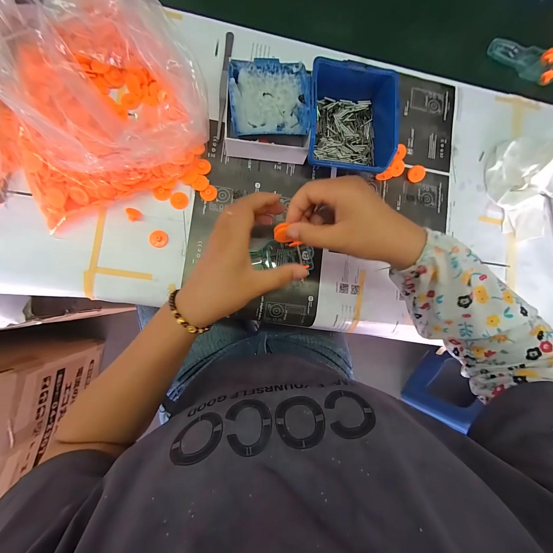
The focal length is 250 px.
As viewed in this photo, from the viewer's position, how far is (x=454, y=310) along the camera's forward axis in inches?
9.51

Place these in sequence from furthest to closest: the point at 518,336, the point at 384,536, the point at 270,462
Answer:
1. the point at 518,336
2. the point at 270,462
3. the point at 384,536

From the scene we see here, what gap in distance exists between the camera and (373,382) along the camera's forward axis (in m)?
1.069

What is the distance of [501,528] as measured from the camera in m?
0.139

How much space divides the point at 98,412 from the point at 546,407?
0.397 meters

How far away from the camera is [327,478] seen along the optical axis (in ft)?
0.529

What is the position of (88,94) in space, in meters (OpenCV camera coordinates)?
(-0.219, -0.212, 0.292)

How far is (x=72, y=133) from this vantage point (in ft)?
0.882

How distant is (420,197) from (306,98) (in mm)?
219

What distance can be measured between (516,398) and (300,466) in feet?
0.645

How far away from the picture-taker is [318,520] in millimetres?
142

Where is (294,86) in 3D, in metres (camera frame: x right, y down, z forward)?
(0.024, -0.249, 0.328)

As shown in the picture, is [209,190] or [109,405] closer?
[109,405]

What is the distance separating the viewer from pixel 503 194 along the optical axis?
38.6 cm

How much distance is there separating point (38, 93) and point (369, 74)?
395 millimetres

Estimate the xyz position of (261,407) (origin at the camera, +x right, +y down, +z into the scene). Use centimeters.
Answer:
(-1.2, 10.6, 20.3)

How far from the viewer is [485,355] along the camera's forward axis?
25.7 cm

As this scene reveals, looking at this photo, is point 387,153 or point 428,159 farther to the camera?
point 428,159

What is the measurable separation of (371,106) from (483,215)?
0.244 meters

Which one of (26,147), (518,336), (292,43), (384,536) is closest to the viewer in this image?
(384,536)

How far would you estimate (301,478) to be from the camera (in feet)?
0.532

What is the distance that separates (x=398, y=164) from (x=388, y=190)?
0.037m

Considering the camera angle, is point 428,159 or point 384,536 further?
point 428,159
